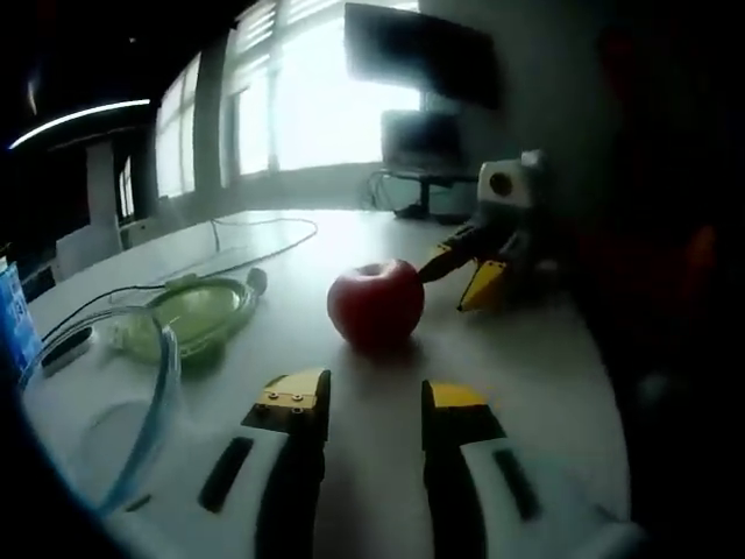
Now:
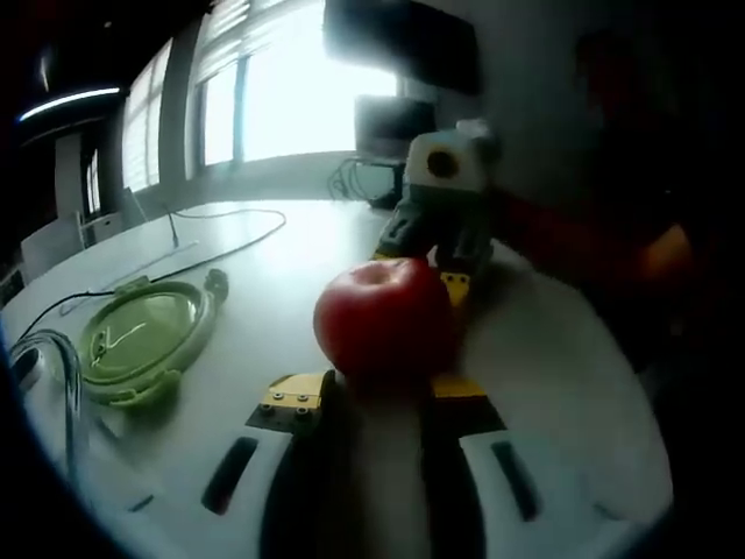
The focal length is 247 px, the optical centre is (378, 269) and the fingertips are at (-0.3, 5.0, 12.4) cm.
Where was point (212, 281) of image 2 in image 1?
[252, 278]
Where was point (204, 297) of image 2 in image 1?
[246, 290]
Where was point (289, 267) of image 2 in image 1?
[320, 269]
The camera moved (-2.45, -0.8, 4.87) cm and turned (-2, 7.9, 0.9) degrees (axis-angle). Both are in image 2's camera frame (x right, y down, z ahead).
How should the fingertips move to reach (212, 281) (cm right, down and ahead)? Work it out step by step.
In image 1: (252, 278)
Lens distortion: too large to triangulate
Depth by eye ≈ 19.8 cm
Right of the camera ≈ -15.9 cm
Down from the camera ≈ 1.1 cm
From the fingertips = (right, down, depth) - fingertips = (-15.9, 1.1, 19.8) - (-0.3, 5.0, 12.4) = (-15.6, -3.9, 7.4) cm
Would closing now pinch that exact spot? no
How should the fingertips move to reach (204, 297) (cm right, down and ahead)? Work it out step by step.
In image 1: (246, 290)
Lens distortion: too large to triangulate
Depth by eye ≈ 17.6 cm
Right of the camera ≈ -15.2 cm
Down from the camera ≈ 2.5 cm
From the fingertips = (right, down, depth) - fingertips = (-15.2, 2.5, 17.6) - (-0.3, 5.0, 12.4) = (-14.9, -2.5, 5.2) cm
Would closing now pinch that exact spot? no
